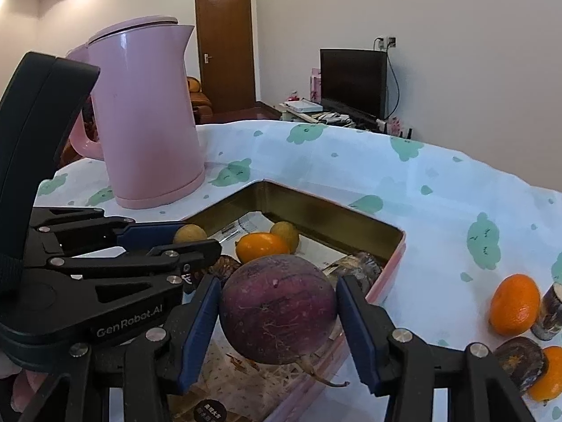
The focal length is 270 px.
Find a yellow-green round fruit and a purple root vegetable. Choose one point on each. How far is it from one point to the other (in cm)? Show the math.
Yellow-green round fruit: at (286, 230), depth ≈ 23.0 cm
Purple root vegetable: at (276, 307), depth ≈ 9.7 cm
Offset across the image ≈ 2.1 cm
Depth offset = 23.0 - 9.7 = 13.3 cm
Straight-line distance = √(offset across the image² + depth offset²) = √(2.1² + 13.3²) = 13.5 cm
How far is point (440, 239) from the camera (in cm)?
24.0
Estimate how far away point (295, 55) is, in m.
2.678
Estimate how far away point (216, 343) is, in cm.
16.3
